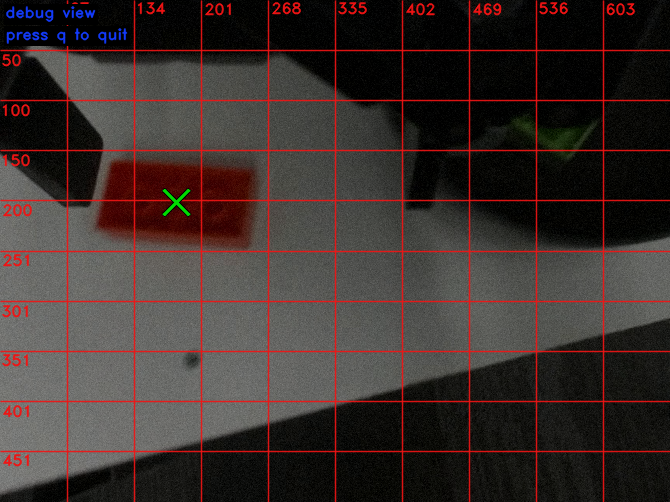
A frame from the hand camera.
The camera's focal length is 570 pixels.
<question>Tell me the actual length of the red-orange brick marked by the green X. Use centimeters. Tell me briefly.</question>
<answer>Somewhere around 6.8 centimeters.</answer>
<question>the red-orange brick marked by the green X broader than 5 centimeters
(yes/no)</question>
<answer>no</answer>
